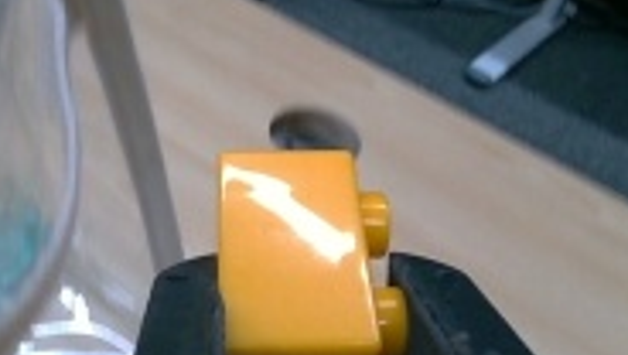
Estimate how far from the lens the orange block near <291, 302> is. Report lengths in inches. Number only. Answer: 3.6
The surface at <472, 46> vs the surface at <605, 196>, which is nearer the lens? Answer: surface at <605, 196>
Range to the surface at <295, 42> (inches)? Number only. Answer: 18.5
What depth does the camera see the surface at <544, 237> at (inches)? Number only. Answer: 15.3
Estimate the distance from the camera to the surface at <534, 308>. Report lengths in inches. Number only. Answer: 13.8
